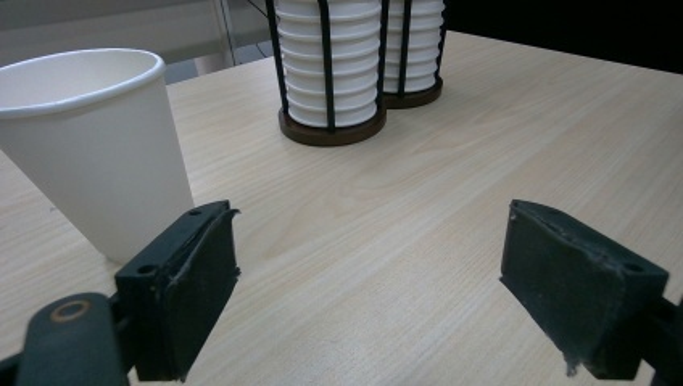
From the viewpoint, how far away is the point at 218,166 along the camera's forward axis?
29.4 centimetres

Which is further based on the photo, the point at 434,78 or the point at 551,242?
the point at 434,78

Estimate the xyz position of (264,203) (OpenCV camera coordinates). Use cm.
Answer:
(-5.5, 0.7, 25.2)

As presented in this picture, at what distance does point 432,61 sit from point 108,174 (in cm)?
31.0

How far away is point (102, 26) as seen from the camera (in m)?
1.266

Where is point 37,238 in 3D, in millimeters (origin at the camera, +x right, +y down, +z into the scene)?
(-202, 30, 231)

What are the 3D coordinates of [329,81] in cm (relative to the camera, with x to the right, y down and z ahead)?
(-1.0, -9.0, 27.8)

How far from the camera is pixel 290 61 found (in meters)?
0.290

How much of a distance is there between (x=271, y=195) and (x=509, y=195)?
6.80 inches

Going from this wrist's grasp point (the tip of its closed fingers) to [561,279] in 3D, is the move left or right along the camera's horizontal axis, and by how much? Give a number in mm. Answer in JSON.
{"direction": "right", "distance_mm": 38}

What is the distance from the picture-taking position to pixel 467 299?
0.602 feet

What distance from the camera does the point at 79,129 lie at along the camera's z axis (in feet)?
0.483

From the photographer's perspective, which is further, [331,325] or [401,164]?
[401,164]

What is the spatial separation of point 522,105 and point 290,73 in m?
0.242

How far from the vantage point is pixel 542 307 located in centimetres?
8.2

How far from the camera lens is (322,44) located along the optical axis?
26.1cm

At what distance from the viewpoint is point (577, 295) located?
71mm

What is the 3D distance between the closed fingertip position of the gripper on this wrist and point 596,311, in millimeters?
63

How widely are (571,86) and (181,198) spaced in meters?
0.426

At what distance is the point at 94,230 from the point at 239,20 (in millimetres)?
1592

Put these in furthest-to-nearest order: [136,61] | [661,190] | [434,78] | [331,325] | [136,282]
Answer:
[434,78] → [661,190] → [136,61] → [331,325] → [136,282]

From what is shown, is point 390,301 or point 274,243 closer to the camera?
point 390,301

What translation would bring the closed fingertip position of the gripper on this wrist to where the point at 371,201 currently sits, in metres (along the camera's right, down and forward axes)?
(0.012, -0.002, 0.137)

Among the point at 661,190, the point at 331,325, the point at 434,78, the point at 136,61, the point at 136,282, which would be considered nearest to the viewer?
the point at 136,282

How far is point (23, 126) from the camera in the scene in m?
0.141

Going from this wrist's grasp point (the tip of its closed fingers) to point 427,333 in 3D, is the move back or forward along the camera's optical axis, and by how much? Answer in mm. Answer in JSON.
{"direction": "forward", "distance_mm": 56}

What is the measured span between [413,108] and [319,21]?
5.86 inches
